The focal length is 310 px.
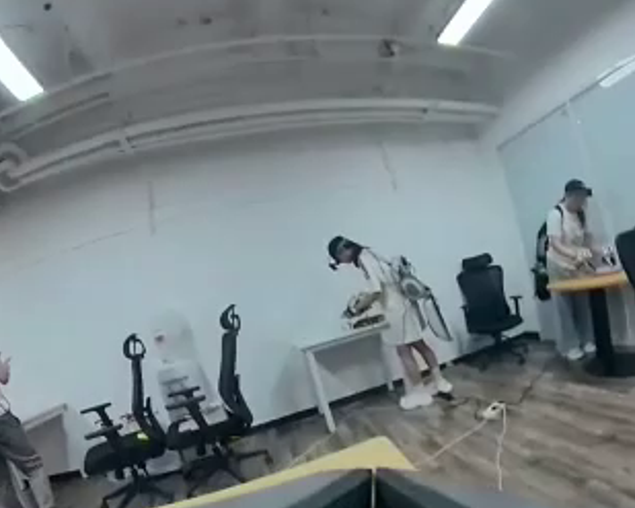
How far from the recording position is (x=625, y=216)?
5.903ft

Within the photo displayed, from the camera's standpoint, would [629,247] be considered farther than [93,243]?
No

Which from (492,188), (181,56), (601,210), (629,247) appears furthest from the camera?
(492,188)

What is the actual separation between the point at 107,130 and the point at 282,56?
5.954 ft

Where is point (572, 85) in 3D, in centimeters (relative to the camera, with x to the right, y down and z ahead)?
(212.5, -161.4, 210.0)

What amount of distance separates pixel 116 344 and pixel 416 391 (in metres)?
2.615

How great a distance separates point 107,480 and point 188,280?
6.257ft

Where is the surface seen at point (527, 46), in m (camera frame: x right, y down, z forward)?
(1.929, -2.168, 2.458)

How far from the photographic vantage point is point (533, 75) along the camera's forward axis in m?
2.484

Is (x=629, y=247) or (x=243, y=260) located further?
(x=243, y=260)

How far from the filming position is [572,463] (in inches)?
35.34

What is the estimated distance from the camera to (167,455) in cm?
211.3

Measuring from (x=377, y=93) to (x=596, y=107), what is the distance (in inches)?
81.91

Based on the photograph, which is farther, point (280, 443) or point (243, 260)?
point (243, 260)

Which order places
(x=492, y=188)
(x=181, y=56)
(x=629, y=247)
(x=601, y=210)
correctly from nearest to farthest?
(x=629, y=247) → (x=601, y=210) → (x=181, y=56) → (x=492, y=188)

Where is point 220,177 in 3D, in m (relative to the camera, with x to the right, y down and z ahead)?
(-0.897, -0.713, 2.932)

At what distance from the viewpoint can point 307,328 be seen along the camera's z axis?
2.767 meters

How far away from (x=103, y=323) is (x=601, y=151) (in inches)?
177.15

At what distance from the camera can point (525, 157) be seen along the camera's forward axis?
2.797m

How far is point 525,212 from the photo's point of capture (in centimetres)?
290.6

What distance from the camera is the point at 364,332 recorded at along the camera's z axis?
232.3 cm

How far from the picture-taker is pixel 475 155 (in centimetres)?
333.8

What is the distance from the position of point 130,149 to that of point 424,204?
276.3cm
